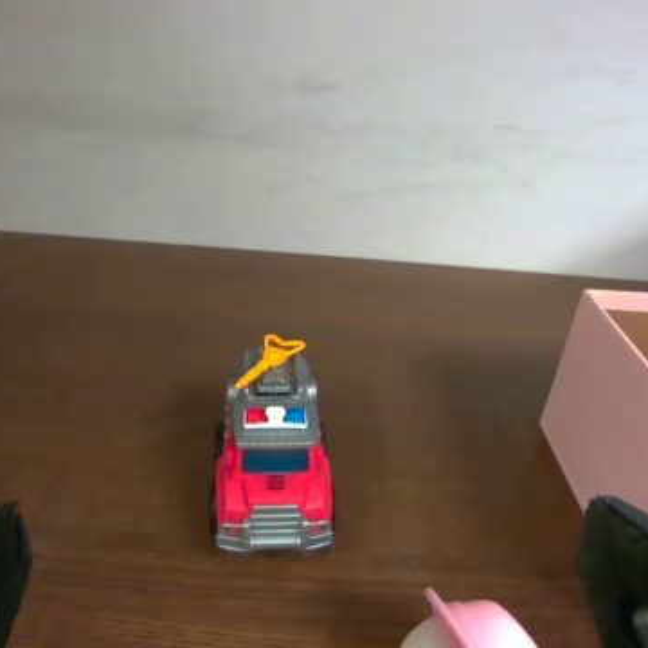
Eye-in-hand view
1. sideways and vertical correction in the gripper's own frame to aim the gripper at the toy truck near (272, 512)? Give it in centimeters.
left by 1.7, then down by 12.9
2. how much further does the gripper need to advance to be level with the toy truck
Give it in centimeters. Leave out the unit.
13.9
